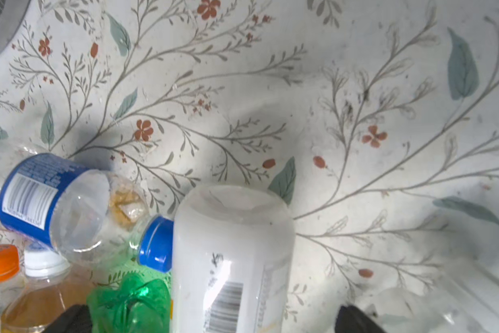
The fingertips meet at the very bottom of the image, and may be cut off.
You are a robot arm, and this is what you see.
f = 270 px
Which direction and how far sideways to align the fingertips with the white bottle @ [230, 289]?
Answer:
My estimate is 0.6 centimetres to the right.
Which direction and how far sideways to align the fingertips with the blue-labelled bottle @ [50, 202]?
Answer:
My estimate is 10.3 centimetres to the left.
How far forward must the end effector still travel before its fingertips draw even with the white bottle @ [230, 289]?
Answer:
The white bottle @ [230, 289] is 2.6 centimetres ahead.
